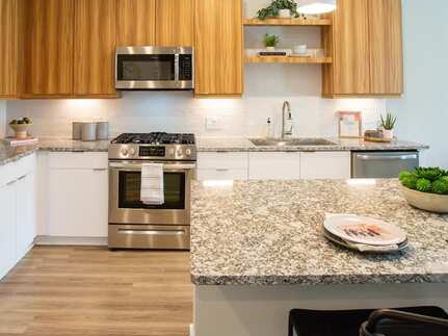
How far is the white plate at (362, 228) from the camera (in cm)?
113.3
